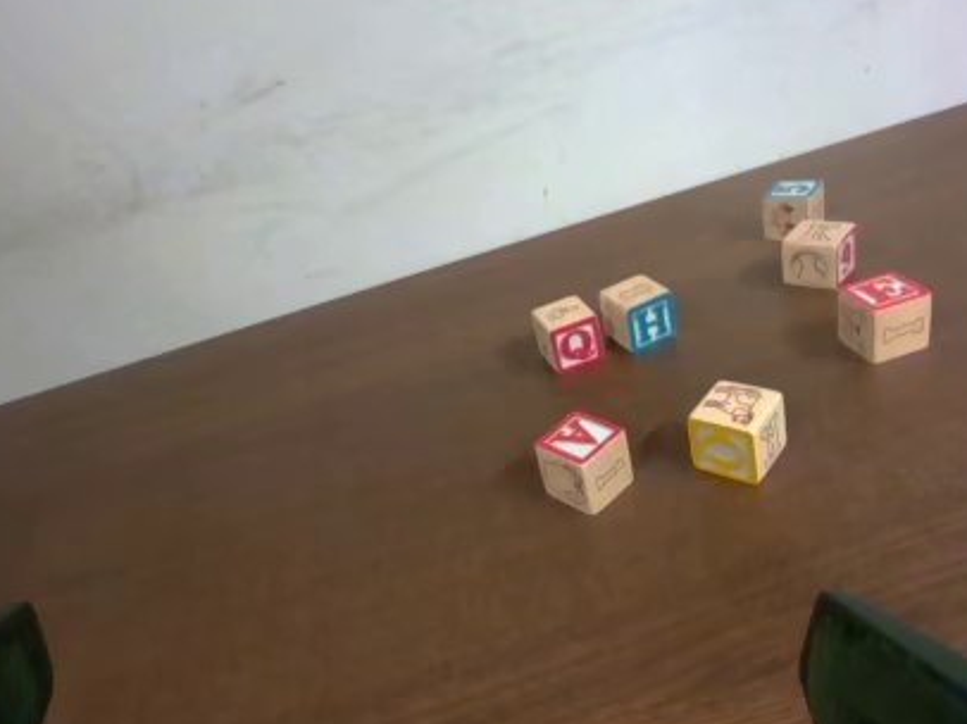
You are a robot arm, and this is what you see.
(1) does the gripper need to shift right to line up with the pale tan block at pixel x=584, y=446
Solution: Yes.
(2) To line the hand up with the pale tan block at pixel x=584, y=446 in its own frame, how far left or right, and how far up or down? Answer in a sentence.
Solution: You'd move 6.8cm to the right and 11.0cm down.
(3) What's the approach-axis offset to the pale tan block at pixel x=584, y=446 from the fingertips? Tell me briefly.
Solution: The pale tan block at pixel x=584, y=446: 22.1cm.
